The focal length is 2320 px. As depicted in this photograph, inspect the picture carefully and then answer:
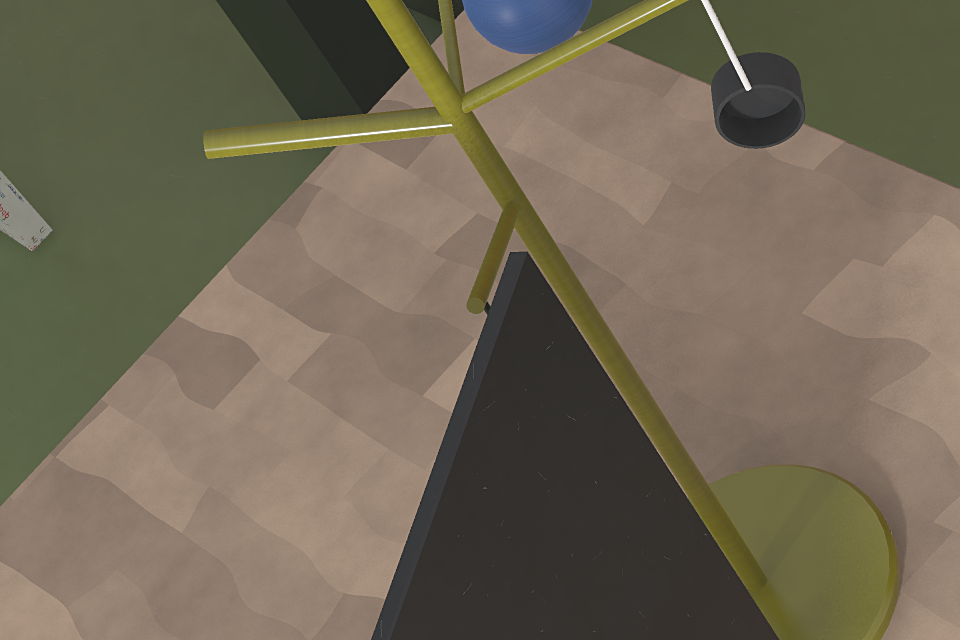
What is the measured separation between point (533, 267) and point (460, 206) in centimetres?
65.9

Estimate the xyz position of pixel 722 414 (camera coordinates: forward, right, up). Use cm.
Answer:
(137.9, 14.4, -5.6)

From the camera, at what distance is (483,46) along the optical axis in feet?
5.482

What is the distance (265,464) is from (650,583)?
1.768ft

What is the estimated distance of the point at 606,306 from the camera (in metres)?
1.470

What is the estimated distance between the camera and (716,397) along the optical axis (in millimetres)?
1389

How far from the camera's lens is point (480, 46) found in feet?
5.486

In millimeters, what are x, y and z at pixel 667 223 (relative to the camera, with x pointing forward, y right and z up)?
(1491, 121, 62)

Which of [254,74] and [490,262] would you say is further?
[254,74]

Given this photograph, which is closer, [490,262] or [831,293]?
[490,262]

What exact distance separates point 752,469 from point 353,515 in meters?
0.269

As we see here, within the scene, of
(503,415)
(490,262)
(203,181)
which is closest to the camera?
(503,415)

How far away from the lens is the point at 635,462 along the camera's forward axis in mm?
1005

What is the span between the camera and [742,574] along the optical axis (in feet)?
4.154

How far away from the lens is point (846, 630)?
1239mm

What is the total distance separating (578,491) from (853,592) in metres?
0.342

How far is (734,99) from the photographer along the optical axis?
1.016m

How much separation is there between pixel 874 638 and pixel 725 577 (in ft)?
0.594

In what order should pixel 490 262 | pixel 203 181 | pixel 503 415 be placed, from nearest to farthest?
1. pixel 503 415
2. pixel 490 262
3. pixel 203 181

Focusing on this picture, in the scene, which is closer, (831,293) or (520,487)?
(520,487)

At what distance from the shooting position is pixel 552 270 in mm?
1070

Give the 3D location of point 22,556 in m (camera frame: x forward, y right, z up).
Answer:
(1.555, -0.307, -0.159)

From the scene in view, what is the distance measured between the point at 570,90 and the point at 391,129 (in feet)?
2.028
